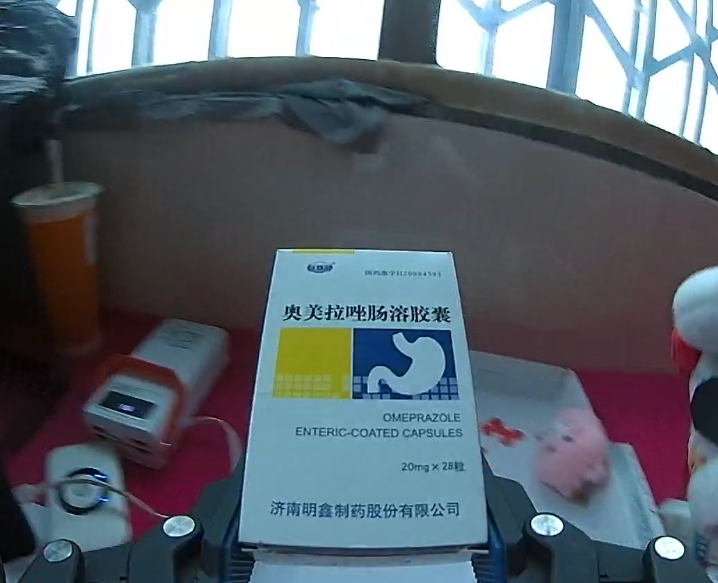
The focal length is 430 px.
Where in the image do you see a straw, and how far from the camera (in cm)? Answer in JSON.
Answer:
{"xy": [56, 163], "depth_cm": 34.0}

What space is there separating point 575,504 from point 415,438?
283mm

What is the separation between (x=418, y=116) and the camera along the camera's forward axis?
0.380 metres

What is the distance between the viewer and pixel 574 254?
0.421 m

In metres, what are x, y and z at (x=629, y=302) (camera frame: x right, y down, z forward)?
(0.321, 0.006, 0.439)

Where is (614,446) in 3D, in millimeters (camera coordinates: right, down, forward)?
(221, 129, 304)

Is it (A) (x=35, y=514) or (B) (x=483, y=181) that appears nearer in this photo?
(A) (x=35, y=514)

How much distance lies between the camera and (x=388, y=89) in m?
0.381

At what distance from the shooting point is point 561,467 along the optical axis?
10.90 inches

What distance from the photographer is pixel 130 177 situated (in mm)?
397

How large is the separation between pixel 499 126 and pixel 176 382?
1.243 ft

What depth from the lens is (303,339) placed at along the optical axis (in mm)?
99

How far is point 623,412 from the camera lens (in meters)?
0.394

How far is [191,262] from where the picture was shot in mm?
435

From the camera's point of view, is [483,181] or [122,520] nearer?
[122,520]

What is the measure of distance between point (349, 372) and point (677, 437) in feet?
1.500

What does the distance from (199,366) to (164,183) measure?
0.199 m

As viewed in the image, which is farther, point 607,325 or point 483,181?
point 607,325
